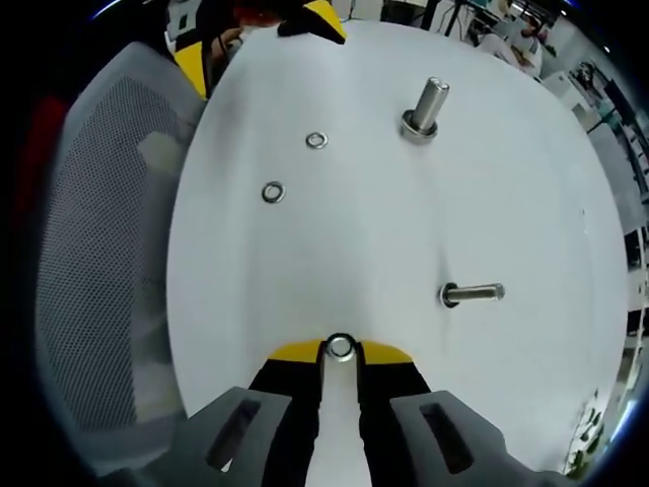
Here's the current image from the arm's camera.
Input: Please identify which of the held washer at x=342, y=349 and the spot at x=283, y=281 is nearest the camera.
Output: the held washer at x=342, y=349
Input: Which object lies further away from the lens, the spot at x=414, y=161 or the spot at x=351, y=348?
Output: the spot at x=414, y=161
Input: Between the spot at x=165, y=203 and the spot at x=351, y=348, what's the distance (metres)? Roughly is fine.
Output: 0.24 meters
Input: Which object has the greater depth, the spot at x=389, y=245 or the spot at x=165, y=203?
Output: the spot at x=165, y=203
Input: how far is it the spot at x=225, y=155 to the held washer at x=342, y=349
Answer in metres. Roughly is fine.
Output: 0.19 meters
